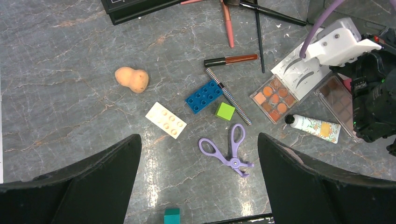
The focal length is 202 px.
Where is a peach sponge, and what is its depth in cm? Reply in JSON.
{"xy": [132, 79], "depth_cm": 32.1}
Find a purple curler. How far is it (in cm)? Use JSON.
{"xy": [235, 162], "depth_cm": 34.5}
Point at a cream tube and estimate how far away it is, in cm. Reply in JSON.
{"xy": [317, 128], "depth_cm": 36.9}
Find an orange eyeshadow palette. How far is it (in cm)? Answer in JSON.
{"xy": [275, 99], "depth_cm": 37.3}
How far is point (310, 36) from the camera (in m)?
0.29
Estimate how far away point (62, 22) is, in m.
0.35
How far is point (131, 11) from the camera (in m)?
0.35
